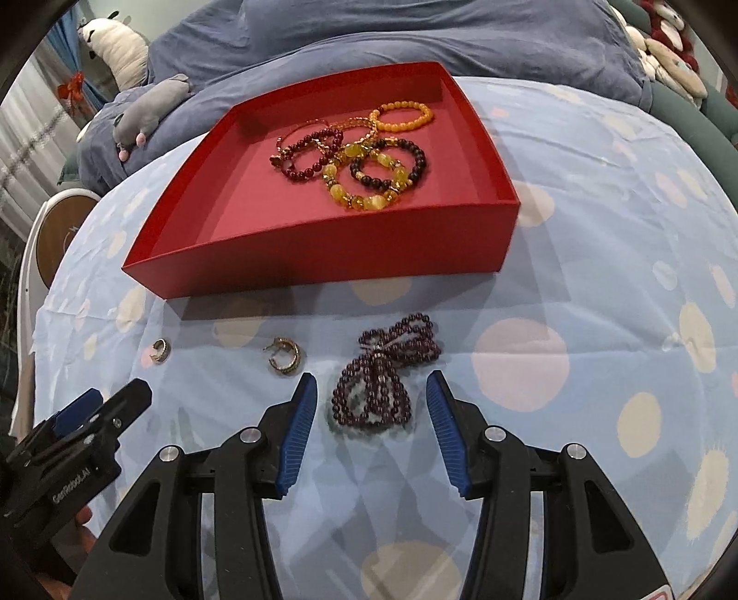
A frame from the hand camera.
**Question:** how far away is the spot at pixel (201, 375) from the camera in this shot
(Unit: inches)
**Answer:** 5.9 in

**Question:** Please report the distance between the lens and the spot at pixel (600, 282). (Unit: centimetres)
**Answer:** 12.4 cm

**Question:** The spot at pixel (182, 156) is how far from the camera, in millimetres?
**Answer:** 334 mm

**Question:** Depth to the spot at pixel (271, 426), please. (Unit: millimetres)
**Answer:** 82 mm

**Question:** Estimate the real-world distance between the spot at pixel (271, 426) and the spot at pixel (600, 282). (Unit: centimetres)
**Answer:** 17.7 cm

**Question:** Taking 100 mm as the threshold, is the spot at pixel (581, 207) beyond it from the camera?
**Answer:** Yes

